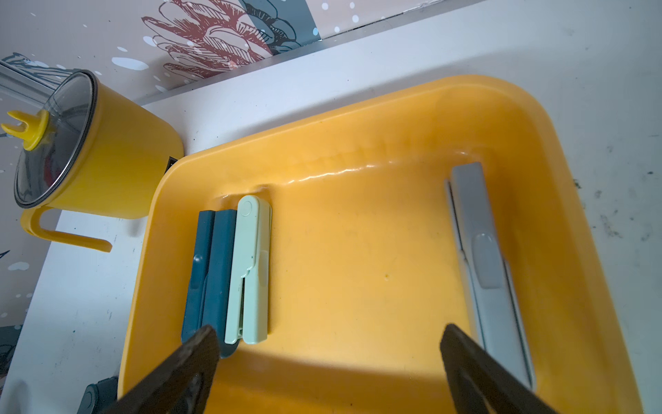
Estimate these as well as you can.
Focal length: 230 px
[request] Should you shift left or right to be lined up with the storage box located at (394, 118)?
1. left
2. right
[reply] 2.
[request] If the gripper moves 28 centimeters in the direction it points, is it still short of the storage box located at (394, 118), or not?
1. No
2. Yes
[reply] 1.
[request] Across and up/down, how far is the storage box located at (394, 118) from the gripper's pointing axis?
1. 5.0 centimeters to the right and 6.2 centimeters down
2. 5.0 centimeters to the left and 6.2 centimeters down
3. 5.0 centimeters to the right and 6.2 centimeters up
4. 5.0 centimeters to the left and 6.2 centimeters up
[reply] 3.
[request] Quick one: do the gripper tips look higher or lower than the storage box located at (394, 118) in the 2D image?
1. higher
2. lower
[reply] 2.
